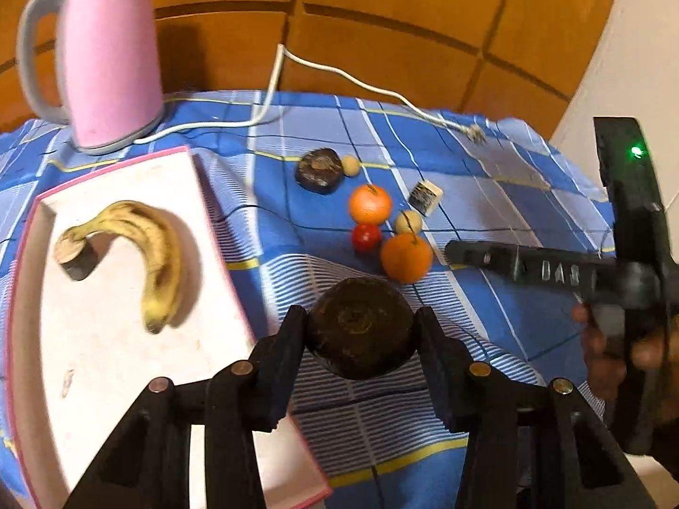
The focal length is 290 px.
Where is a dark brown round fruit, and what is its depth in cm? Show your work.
Location: (360, 325)
Edges: (307, 328), (413, 328)
Size in the image = 413 - 307 = 106 px
Physical size: about 4.0 cm
Distance from the camera = focal length * physical size / size in the image = 290 * 4.0 / 106 = 10.9 cm
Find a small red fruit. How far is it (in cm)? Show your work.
Location: (365, 236)
Edges: (352, 238), (381, 238)
Size in the image = 381 - 352 = 29 px
Physical size: about 2.4 cm
Distance from the camera = focal length * physical size / size in the image = 290 * 2.4 / 29 = 24.0 cm
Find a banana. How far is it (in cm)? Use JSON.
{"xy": [138, 221], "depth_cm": 16.1}
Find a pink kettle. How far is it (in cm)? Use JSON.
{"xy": [125, 113], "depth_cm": 23.2}
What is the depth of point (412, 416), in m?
0.150
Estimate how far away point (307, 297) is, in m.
0.177
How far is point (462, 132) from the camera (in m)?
0.493
